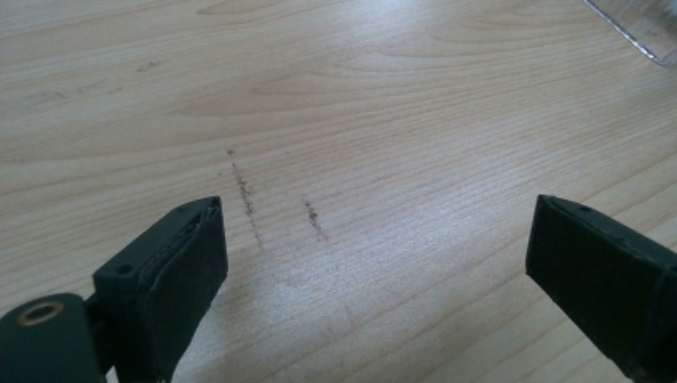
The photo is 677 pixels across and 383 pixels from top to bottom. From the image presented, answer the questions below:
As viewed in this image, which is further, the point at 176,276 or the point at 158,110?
the point at 158,110

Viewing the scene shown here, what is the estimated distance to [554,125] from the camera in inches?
6.18

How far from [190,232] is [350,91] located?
103 millimetres

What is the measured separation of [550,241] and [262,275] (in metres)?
0.088

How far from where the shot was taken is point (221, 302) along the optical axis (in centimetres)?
11.5

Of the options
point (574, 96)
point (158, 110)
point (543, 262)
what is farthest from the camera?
point (574, 96)

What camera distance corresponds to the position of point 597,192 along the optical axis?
0.144 metres

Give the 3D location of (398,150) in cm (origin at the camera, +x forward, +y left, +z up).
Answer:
(14.5, -2.5, 1.7)

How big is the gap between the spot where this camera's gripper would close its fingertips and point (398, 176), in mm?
33

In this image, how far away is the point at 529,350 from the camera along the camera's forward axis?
116 millimetres

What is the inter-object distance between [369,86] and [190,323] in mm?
121

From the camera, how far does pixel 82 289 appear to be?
0.371ft

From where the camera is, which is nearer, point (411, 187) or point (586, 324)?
point (586, 324)

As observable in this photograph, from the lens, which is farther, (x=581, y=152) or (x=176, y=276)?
(x=581, y=152)

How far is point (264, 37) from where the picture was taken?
16.5cm

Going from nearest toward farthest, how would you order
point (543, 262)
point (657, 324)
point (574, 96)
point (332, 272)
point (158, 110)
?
point (657, 324), point (543, 262), point (332, 272), point (158, 110), point (574, 96)

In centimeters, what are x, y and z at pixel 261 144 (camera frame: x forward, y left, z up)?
(14.1, 3.2, 1.9)

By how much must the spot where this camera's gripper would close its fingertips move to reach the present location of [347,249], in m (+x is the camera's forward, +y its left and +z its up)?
(0.012, 0.007, -0.014)

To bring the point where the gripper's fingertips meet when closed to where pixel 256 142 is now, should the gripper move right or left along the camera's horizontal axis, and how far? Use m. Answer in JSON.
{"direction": "left", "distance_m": 0.043}

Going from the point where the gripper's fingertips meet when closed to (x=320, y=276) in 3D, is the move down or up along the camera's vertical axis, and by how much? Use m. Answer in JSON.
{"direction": "down", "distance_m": 0.022}

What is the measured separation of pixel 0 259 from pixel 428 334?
0.477 feet

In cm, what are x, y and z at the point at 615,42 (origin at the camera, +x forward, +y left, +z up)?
(18.3, -14.7, 8.0)

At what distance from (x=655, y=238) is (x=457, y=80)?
0.339 feet

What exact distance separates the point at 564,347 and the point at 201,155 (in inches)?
5.85

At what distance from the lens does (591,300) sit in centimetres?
7.6

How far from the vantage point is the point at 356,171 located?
5.49 inches

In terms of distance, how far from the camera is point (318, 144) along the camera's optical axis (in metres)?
0.143
